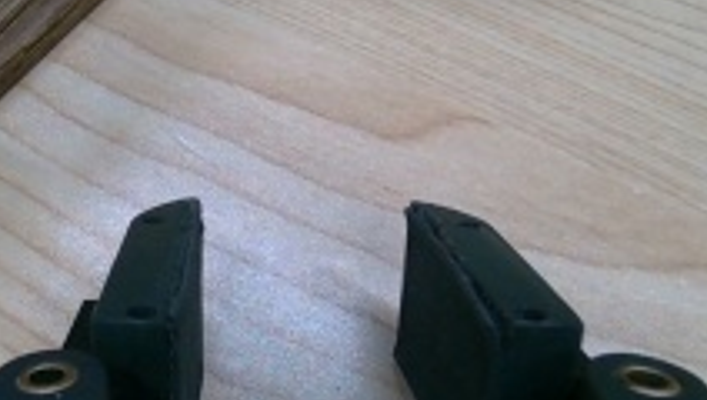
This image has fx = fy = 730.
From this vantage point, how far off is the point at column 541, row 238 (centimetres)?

12.7 cm.

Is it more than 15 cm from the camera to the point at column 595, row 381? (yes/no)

No.

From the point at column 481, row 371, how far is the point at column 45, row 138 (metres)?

0.090 m.

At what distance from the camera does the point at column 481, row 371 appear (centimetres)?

7.3 cm.

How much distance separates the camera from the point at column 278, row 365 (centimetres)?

10.8 cm.

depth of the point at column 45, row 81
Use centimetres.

13.2 cm.

